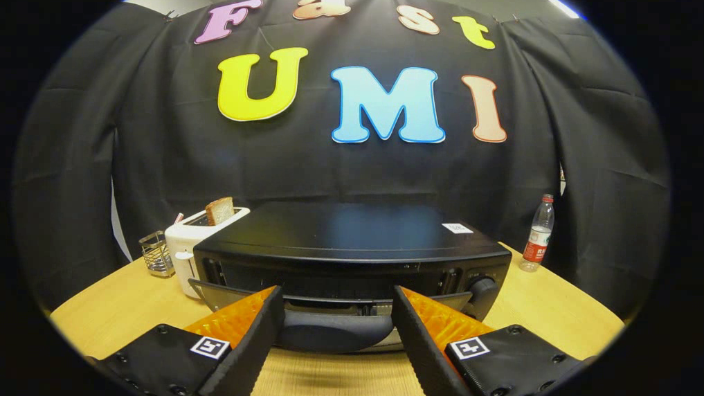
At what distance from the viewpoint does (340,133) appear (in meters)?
0.611

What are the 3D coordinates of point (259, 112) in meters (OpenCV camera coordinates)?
(-0.271, -0.293, 0.577)

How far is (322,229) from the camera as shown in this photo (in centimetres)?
25.3

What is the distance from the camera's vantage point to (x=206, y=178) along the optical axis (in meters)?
0.586

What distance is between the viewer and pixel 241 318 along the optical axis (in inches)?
3.51

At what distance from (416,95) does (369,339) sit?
0.714m

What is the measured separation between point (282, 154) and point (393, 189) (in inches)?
13.38

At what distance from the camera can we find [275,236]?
8.82 inches

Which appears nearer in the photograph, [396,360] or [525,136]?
[396,360]

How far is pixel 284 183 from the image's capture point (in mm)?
615

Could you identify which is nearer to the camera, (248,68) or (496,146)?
(248,68)

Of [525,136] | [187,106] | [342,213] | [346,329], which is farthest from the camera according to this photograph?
[525,136]

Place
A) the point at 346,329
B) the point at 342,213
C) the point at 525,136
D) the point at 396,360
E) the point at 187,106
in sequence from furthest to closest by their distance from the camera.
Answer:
the point at 525,136
the point at 187,106
the point at 342,213
the point at 396,360
the point at 346,329

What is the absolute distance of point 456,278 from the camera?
175 mm

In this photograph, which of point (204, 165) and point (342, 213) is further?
point (204, 165)

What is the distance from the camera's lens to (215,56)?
52.4cm

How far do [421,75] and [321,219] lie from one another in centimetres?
64.9

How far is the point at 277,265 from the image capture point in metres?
0.174

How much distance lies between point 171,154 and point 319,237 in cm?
70.2

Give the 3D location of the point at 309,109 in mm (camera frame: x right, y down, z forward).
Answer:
(-121, -294, 593)

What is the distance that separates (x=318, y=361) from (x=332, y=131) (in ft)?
1.989

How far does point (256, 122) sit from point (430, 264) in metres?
0.626

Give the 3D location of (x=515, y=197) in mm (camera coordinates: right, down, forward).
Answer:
(624, -2, 680)
